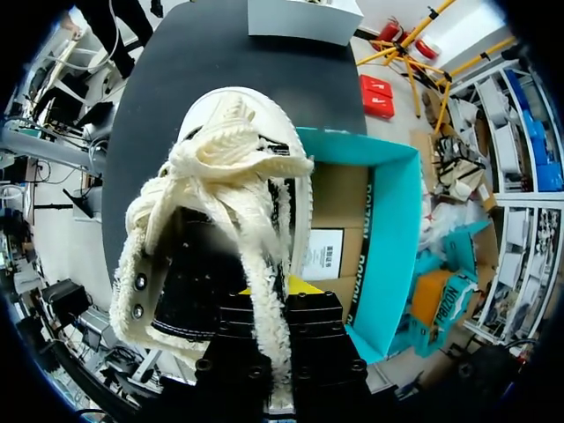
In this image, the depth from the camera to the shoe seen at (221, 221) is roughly 2.8 inches.
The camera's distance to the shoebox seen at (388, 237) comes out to 11.9 inches.
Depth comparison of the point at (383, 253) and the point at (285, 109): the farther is the point at (285, 109).
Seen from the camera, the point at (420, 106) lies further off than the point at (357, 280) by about 34.1 inches.
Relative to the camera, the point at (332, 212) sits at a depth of 14.8 inches.
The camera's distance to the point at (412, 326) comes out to 39.9 inches.
